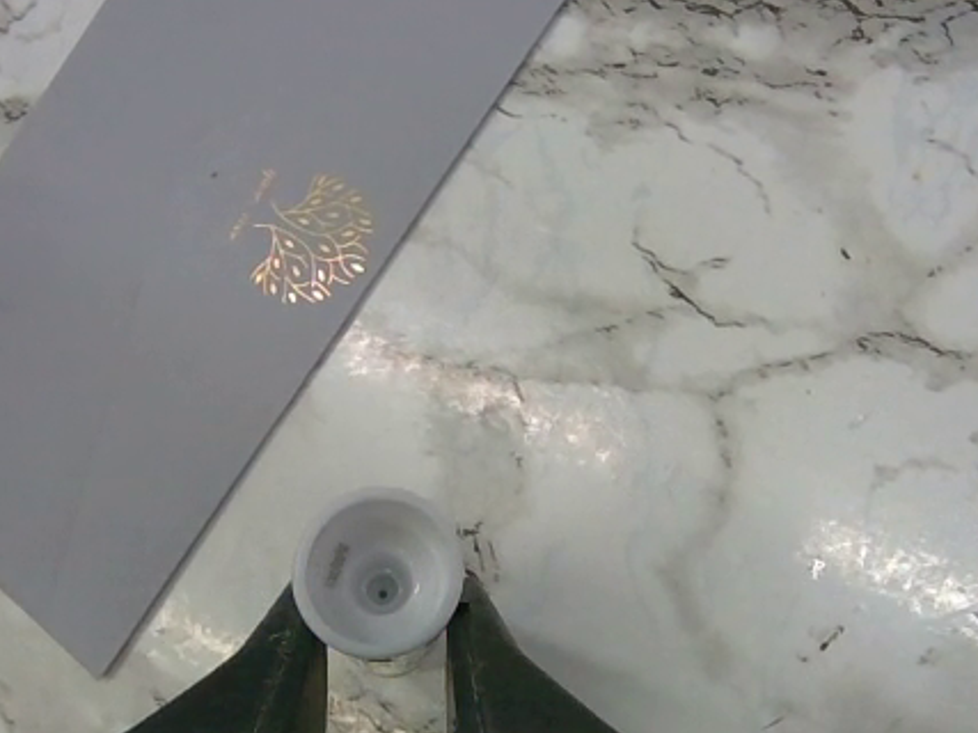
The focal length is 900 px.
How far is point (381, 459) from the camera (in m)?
0.197
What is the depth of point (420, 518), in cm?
11.0
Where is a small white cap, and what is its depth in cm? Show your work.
Location: (379, 560)
Opposite edges: (294, 573), (463, 573)
Size in pixels = 463 − 294 = 169 px
Real size ≈ 2.1 cm
Distance from the camera = focal length × real size / size in pixels = 900 × 2.1 / 169 = 11.2 cm
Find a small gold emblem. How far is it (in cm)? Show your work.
Location: (317, 255)
Opposite edges: (254, 282), (365, 206)
Size in pixels = √((365 − 254)² + (282 − 206)²) = 135 px
Real size ≈ 3.1 cm
Distance from the camera = focal length × real size / size in pixels = 900 × 3.1 / 135 = 20.7 cm
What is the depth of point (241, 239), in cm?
21.2
